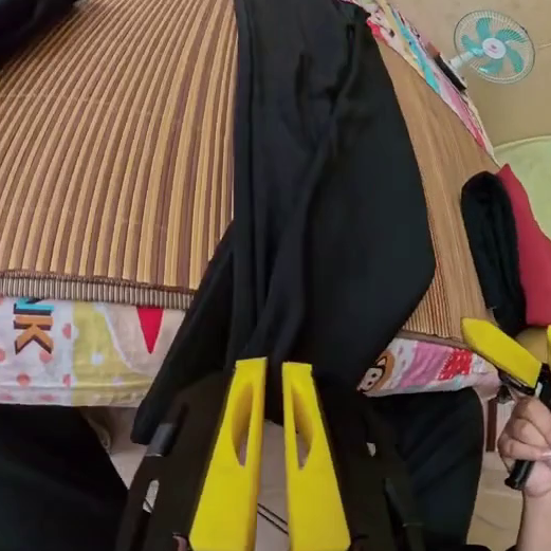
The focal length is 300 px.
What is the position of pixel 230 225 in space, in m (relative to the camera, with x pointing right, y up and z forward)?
(-0.033, 0.037, 0.223)

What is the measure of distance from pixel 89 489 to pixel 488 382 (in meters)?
0.780

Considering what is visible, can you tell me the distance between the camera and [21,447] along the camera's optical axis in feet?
0.495

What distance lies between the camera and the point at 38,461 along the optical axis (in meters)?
0.153

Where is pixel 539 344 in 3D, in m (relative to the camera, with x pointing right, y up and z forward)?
(0.649, -0.114, 0.548)

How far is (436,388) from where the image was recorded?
0.437 metres

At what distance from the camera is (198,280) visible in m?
0.197

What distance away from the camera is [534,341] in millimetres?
561

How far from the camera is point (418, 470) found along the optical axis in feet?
1.290

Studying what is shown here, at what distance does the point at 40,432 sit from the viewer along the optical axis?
184 mm

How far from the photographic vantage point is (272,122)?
25.7 cm

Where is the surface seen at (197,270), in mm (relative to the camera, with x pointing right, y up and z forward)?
(-52, 5, 199)

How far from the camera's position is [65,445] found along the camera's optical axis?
0.196 m
